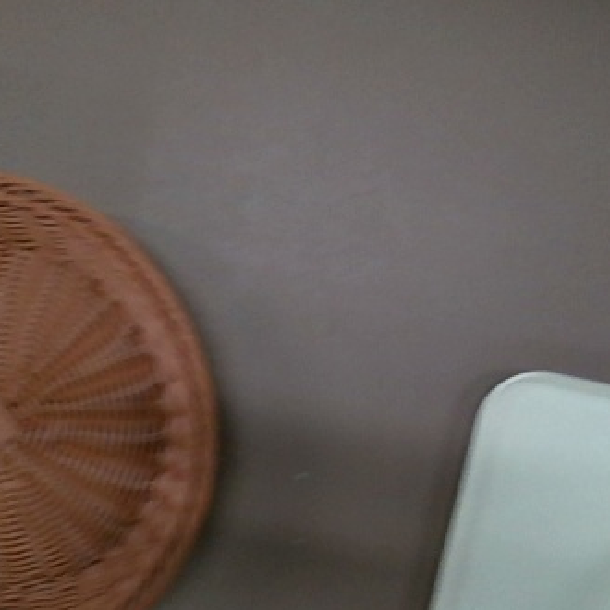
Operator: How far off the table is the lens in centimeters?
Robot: 44.8 centimetres.
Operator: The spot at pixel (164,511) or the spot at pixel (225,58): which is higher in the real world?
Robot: The spot at pixel (164,511).
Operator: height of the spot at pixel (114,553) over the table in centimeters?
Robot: 2.0 centimetres.
